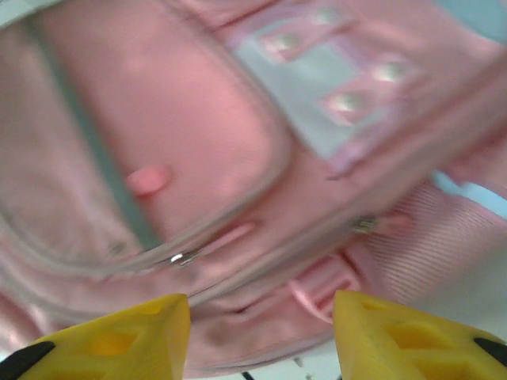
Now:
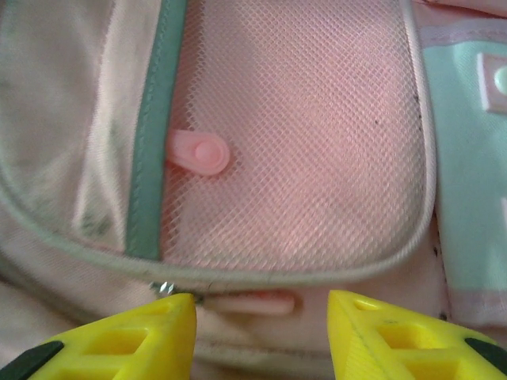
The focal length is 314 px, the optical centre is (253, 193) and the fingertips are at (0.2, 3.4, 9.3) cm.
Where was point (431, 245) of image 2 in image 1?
[299, 150]
